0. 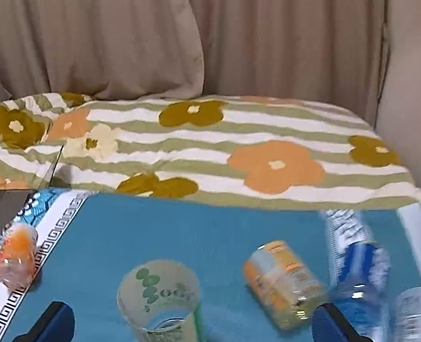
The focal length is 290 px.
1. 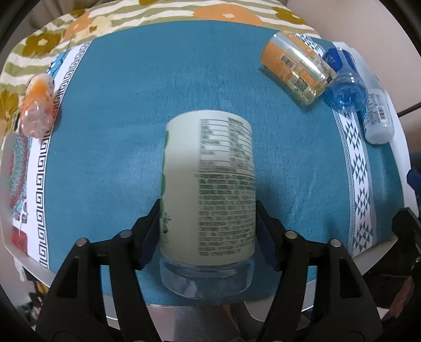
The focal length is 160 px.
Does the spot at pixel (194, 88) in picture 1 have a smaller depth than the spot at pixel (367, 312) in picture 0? yes
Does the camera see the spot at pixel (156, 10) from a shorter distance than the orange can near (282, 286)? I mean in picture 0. no
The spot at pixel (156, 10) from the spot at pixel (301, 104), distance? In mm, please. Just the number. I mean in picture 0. 826
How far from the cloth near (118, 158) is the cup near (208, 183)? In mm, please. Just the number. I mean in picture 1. 108
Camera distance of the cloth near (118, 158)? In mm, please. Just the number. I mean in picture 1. 142
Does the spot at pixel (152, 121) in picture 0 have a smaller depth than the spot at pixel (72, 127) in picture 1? no
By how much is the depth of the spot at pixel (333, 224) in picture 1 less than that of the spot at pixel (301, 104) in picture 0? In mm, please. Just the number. 1157
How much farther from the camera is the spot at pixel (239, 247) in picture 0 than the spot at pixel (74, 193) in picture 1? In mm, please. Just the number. 239
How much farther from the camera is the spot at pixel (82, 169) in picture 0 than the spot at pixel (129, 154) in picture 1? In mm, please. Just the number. 766
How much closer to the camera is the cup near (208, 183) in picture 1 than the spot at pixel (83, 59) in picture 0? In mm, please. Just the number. 1370
